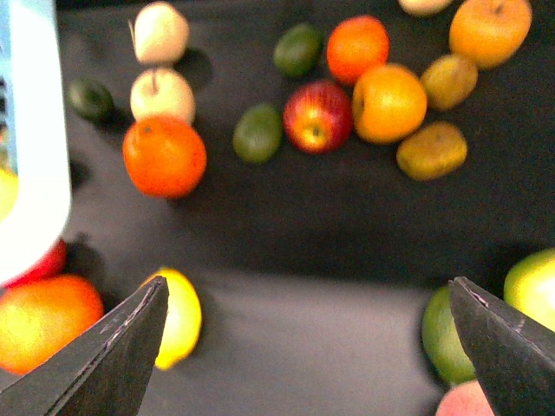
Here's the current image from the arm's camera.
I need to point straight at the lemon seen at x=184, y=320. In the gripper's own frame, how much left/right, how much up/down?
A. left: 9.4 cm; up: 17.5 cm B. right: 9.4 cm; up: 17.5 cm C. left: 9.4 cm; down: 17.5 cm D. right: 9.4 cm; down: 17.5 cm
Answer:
C
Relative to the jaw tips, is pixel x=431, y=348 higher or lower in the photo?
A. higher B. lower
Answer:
B
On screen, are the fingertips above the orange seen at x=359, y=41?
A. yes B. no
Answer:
B
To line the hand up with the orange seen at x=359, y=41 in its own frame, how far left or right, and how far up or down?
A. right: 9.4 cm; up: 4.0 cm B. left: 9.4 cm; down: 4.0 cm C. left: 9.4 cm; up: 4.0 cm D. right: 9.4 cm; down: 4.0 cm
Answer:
A
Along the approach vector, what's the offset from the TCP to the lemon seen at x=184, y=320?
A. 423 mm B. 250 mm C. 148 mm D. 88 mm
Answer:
C
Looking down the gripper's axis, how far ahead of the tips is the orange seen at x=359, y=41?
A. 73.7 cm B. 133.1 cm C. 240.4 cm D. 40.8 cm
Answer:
D
